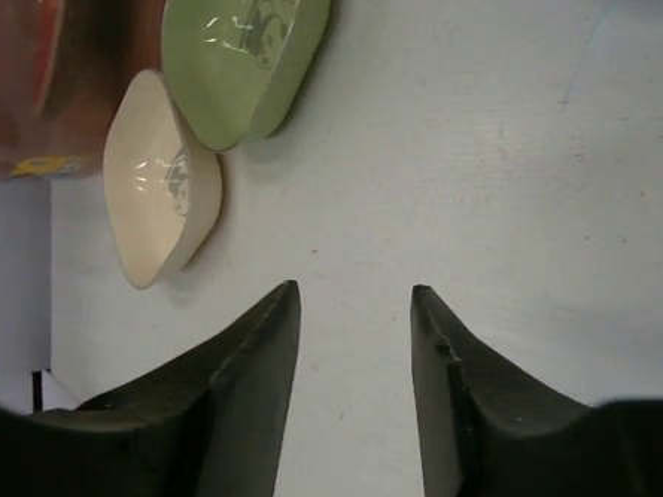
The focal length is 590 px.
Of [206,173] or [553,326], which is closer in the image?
[553,326]

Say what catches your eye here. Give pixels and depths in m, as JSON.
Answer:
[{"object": "green plate", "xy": [245, 9], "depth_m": 0.385}]

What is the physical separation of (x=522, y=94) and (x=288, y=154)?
6.49 inches

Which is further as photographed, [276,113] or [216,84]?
[216,84]

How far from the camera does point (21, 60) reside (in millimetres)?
421

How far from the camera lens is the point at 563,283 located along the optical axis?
0.217 m

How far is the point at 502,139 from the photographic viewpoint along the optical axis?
23.7cm

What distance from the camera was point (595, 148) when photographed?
0.205 meters

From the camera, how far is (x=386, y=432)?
298 mm

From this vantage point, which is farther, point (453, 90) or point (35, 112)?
point (35, 112)

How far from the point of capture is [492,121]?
0.788 feet

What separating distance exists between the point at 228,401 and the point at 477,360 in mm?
40

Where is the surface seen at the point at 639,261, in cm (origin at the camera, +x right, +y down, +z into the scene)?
(10.7, 0.4, 19.4)

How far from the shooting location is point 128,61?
514 mm

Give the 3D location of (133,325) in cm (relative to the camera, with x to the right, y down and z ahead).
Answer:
(-18.4, 7.1, 56.2)

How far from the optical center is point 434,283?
269 mm

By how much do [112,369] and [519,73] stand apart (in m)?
0.519

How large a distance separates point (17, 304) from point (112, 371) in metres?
0.272
